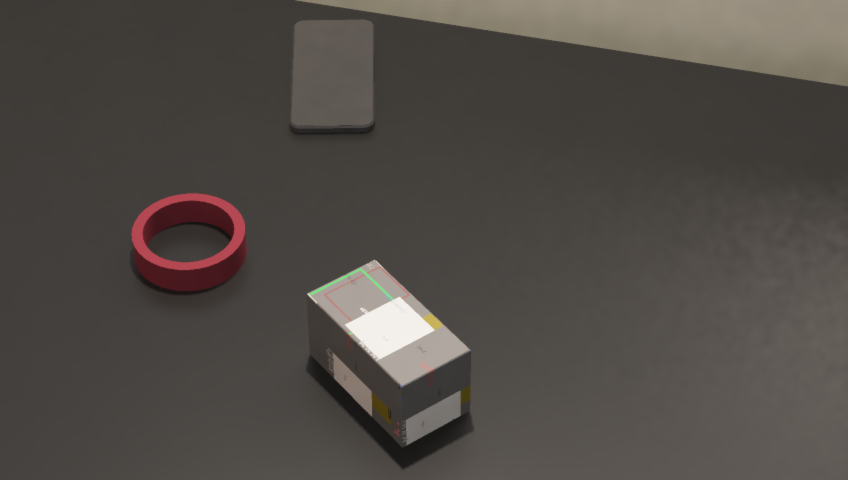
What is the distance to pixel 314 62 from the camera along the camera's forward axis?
2121mm

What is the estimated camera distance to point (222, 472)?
1.766 metres

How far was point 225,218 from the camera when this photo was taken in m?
1.954

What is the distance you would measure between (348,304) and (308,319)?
1.76 inches

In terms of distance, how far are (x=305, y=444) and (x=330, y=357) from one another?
7.8 cm

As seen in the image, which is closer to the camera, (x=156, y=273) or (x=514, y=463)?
(x=514, y=463)

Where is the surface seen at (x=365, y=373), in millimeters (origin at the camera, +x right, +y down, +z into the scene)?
(-45, 102, 1782)

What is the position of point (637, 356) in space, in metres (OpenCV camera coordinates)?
(0.170, 0.093, 1.855)

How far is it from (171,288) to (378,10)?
0.488m

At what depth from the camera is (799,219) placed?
6.477ft

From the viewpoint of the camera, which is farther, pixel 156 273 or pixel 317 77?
pixel 317 77

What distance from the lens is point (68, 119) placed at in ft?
6.806

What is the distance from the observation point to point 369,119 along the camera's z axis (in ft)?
6.760

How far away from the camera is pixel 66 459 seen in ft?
5.826

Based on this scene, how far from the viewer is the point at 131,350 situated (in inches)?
73.29

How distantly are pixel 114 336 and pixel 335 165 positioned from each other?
27.1cm

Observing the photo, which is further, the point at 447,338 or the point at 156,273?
the point at 156,273
